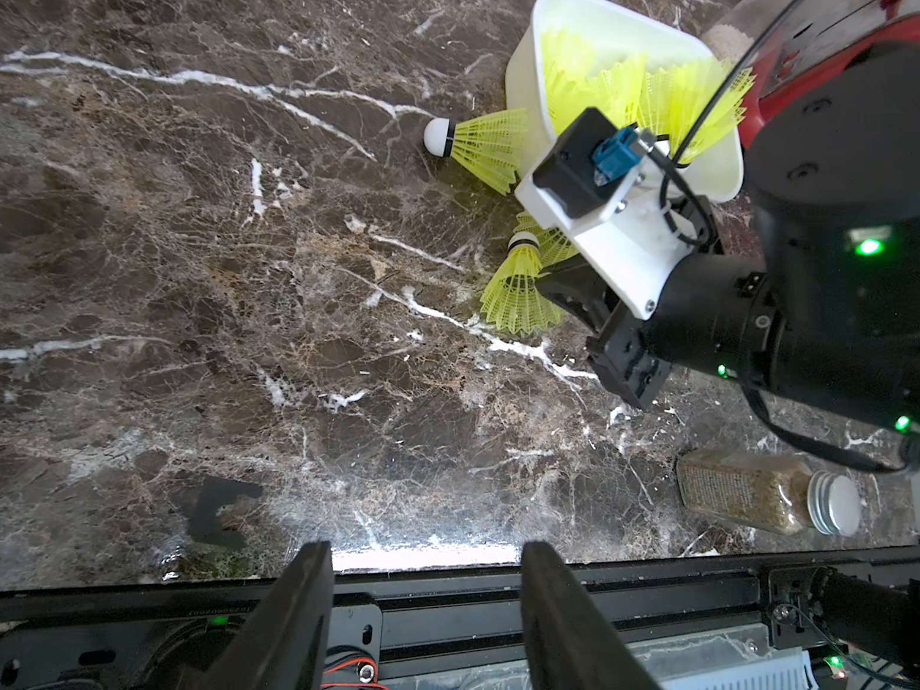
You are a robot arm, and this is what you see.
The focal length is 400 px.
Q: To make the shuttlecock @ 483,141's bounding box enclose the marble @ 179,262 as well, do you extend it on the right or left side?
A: left
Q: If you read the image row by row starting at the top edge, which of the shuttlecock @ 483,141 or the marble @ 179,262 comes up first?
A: the shuttlecock
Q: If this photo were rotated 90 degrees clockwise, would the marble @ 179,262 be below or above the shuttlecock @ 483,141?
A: above
